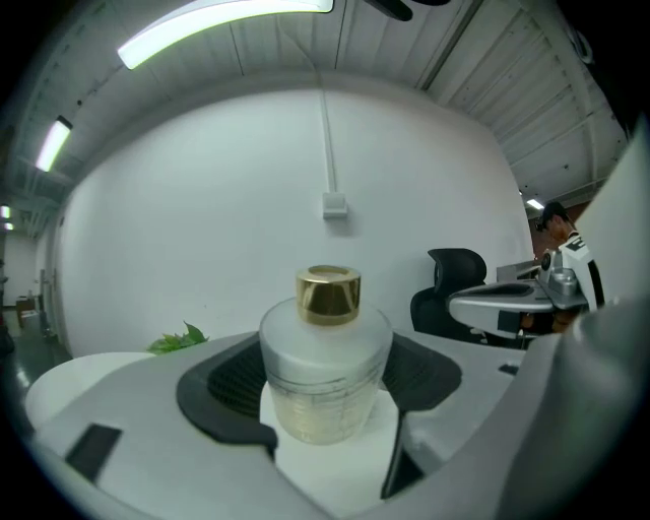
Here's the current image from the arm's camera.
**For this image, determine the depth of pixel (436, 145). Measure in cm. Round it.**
About 66 centimetres.

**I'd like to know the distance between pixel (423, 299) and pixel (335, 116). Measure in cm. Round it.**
I get 92 centimetres.

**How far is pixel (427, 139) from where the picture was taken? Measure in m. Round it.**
Depth: 0.66 metres.

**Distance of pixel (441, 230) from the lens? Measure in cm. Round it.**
The depth is 59 centimetres.

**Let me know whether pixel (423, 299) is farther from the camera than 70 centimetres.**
nope

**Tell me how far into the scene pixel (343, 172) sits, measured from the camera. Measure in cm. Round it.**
59 centimetres from the camera.

